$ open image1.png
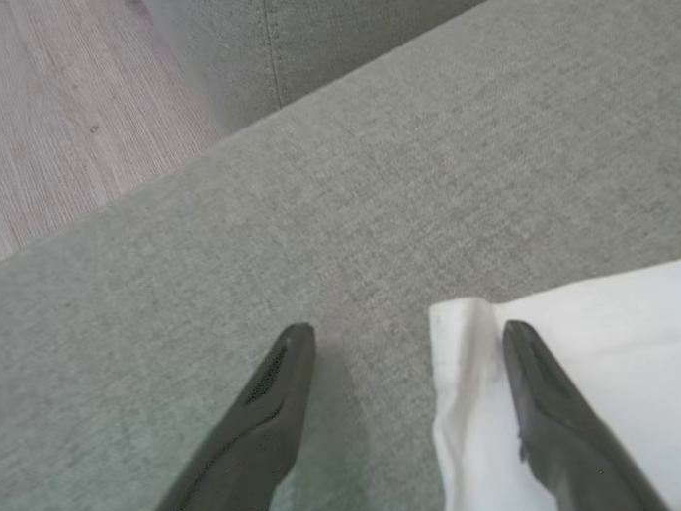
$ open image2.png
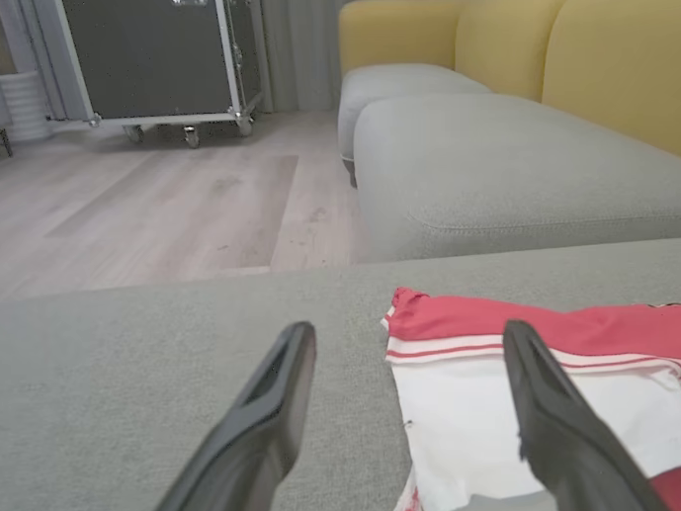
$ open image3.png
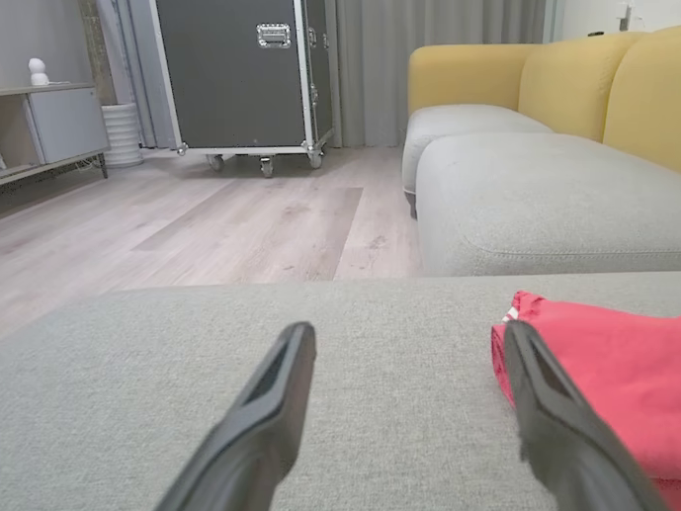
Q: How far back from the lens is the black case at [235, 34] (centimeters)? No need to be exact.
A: I'd say 248 centimeters.
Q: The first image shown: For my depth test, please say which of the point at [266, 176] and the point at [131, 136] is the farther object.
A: The point at [131, 136], I'd say.
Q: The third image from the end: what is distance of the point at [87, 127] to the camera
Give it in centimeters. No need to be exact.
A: Its depth is about 63 centimeters.
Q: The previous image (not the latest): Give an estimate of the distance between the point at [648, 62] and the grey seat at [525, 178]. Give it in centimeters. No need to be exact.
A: About 57 centimeters, straight-line.
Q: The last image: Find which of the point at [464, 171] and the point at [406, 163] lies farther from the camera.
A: I'd go with the point at [406, 163].
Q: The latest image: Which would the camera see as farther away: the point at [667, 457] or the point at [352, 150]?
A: The point at [352, 150] is the more distant one.
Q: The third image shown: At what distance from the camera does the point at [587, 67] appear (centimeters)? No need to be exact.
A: Estimated at 166 centimeters.
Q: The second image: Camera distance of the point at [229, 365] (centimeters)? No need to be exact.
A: 30 centimeters or so.
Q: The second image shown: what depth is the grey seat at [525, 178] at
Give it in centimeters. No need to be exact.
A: It's 67 centimeters away.
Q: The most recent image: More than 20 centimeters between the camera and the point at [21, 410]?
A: yes
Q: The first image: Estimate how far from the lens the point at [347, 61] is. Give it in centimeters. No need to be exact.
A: Depth: 28 centimeters.
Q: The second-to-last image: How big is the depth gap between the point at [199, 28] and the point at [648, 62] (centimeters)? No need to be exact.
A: by 138 centimeters
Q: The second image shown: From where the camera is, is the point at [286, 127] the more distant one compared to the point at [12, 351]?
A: yes
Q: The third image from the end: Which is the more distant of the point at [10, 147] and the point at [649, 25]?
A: I'd go with the point at [10, 147].
